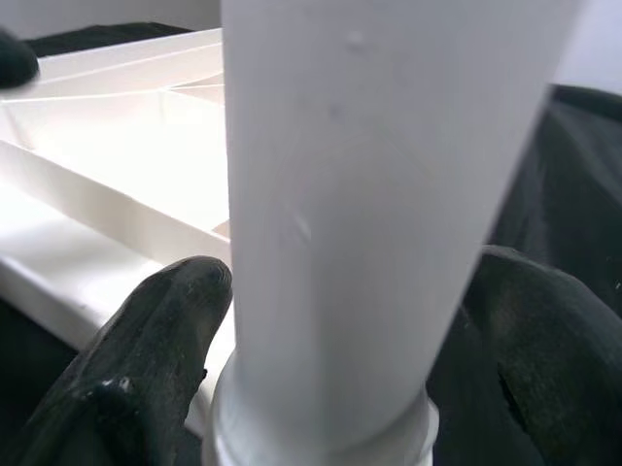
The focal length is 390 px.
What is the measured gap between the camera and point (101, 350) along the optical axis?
6.1 centimetres

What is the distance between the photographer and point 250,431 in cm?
7.6

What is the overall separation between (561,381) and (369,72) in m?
0.06

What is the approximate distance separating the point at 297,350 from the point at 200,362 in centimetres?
2.4

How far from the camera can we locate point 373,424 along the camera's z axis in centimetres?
7.0

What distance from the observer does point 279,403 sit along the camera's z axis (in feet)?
0.23

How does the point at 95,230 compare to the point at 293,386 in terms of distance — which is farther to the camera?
the point at 95,230

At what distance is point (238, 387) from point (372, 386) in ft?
0.09

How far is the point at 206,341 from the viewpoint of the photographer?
0.08 metres

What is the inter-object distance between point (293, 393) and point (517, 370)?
1.56 inches

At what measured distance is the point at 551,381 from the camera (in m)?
0.06

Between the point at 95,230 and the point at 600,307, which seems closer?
the point at 600,307

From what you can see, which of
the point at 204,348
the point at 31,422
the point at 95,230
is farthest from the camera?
the point at 95,230

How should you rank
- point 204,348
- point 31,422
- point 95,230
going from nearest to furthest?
point 31,422, point 204,348, point 95,230

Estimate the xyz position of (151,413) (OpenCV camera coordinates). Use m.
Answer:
(-0.024, 0.028, 0.059)

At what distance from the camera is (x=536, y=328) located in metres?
0.07

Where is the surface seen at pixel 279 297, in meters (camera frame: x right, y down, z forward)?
(-0.005, 0.010, 0.060)

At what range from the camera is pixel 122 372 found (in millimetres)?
58

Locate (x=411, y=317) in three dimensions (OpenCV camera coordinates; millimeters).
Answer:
(15, 14, 61)

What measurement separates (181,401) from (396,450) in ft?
0.14

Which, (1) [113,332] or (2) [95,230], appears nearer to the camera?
(1) [113,332]

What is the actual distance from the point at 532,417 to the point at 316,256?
0.05m

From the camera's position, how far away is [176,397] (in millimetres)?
65
